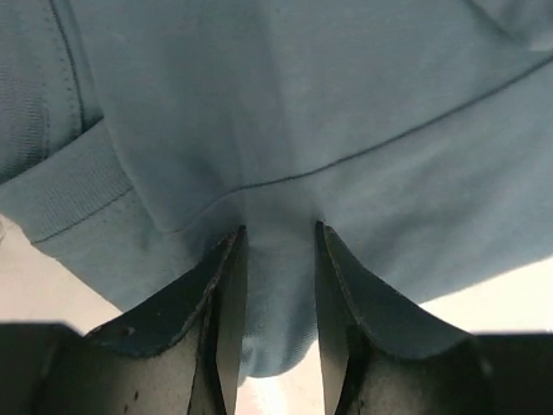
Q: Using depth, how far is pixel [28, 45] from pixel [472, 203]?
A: 130 millimetres
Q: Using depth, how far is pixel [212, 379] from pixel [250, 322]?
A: 77 millimetres
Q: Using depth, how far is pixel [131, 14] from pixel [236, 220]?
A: 63 millimetres
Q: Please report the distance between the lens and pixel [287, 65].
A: 125 millimetres
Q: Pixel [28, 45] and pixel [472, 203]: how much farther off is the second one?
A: 23 millimetres
